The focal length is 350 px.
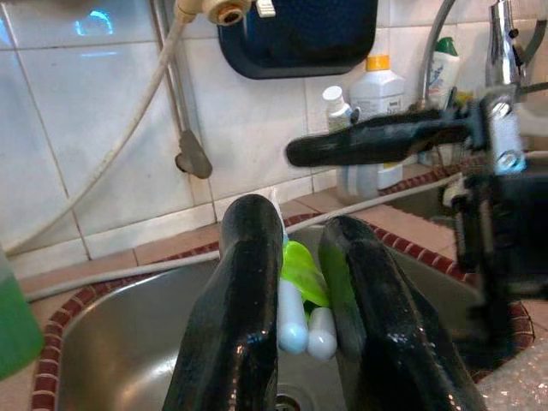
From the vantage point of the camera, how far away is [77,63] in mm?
422

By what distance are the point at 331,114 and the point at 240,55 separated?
0.514ft

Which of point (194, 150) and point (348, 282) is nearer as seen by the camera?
point (348, 282)

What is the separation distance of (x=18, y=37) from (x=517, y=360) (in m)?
0.57

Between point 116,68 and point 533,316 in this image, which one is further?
point 116,68

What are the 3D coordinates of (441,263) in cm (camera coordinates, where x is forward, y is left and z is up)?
(40.2, -19.3, -7.0)

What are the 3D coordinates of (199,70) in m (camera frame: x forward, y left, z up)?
(0.491, 0.111, 0.191)

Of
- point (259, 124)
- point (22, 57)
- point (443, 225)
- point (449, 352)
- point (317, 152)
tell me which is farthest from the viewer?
point (259, 124)

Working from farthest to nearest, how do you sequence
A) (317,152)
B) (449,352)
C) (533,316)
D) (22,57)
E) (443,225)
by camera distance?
(443,225) → (22,57) → (533,316) → (317,152) → (449,352)

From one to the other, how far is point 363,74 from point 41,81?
1.576ft

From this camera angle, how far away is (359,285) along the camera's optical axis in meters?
0.07

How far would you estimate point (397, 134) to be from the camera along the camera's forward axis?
0.492 ft

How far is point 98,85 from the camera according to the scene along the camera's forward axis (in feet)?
1.43

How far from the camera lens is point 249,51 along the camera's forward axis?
483 mm

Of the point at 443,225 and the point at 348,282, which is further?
the point at 443,225

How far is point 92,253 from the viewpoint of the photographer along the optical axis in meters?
0.48

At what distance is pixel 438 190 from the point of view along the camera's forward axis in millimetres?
663

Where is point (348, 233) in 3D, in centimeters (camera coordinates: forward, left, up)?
(8.6, -1.8, -0.7)

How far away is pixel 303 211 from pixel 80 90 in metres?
0.36

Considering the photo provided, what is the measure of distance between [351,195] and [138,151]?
0.33 metres

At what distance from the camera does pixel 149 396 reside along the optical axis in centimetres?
43.9

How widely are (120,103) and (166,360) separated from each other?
0.35 m

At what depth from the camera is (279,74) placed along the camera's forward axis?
1.760ft
